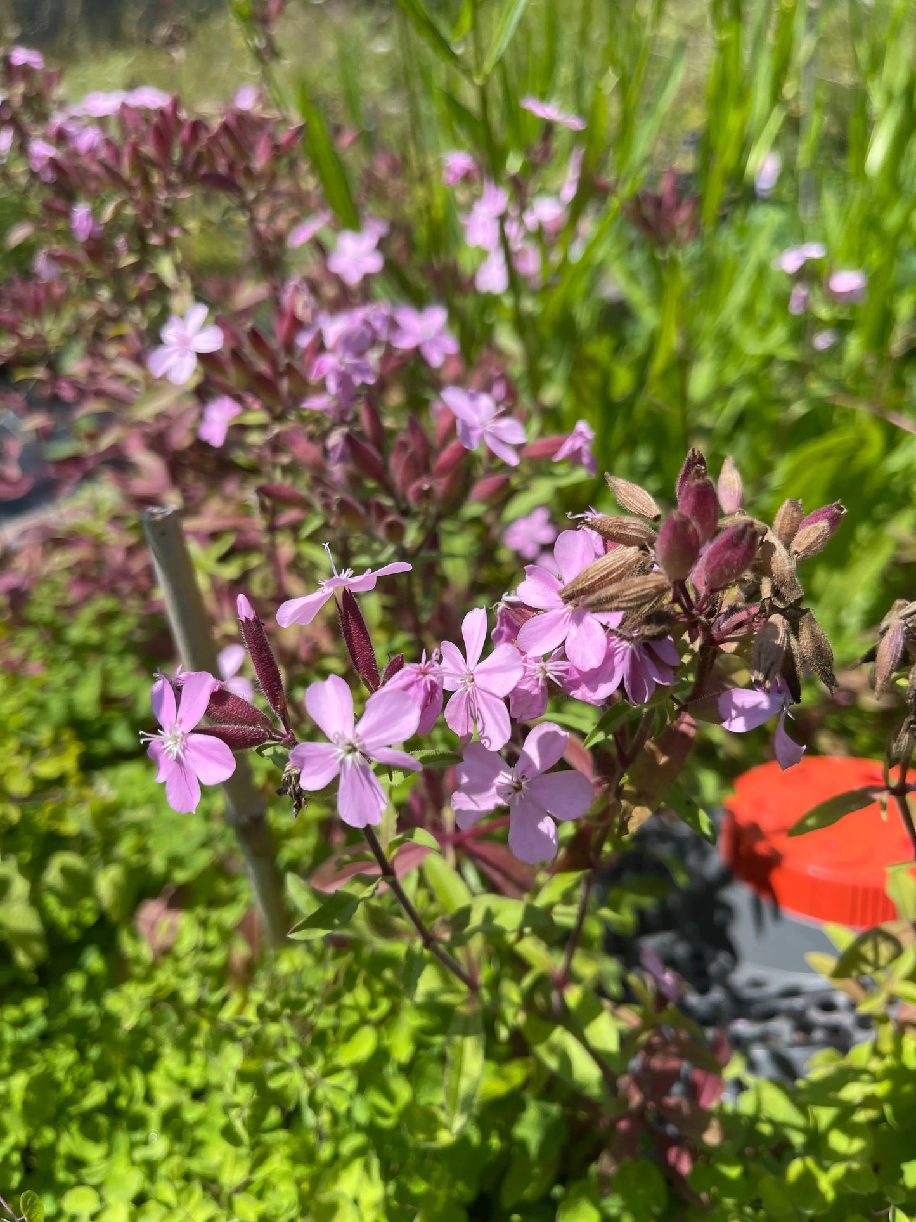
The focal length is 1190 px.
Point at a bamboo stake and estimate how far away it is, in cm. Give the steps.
Pixel: (205, 659)
Endpoints: (154, 508), (283, 937)
Size in the image = √((283 − 154)² + (937 − 508)²) = 448 px
Physical size ≈ 9.3 cm
Depth = focal length × physical size ÷ size in the image = 1190 × 9.3 ÷ 448 = 24.7 cm
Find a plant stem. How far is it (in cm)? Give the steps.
Pixel: (416, 916)
Endpoints: (363, 829), (473, 992)
Size in the image = √((473 − 363)² + (992 − 829)²) = 197 px
Physical size ≈ 3.4 cm
Depth = focal length × physical size ÷ size in the image = 1190 × 3.4 ÷ 197 = 20.5 cm
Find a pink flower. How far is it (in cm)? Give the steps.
Pixel: (355, 747)
Endpoints: (342, 680), (346, 822)
Size in the image = √((346 − 342)² + (822 − 680)²) = 142 px
Physical size ≈ 2.0 cm
Depth = focal length × physical size ÷ size in the image = 1190 × 2.0 ÷ 142 = 16.8 cm
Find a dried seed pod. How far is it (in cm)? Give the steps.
Pixel: (602, 573)
Endpoints: (561, 597), (640, 552)
Size in the image = √((640 − 561)² + (597 − 552)²) = 91 px
Physical size ≈ 1.3 cm
Depth = focal length × physical size ÷ size in the image = 1190 × 1.3 ÷ 91 = 17.0 cm
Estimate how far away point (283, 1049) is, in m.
0.233
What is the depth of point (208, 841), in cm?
30.6
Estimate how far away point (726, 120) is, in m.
0.390
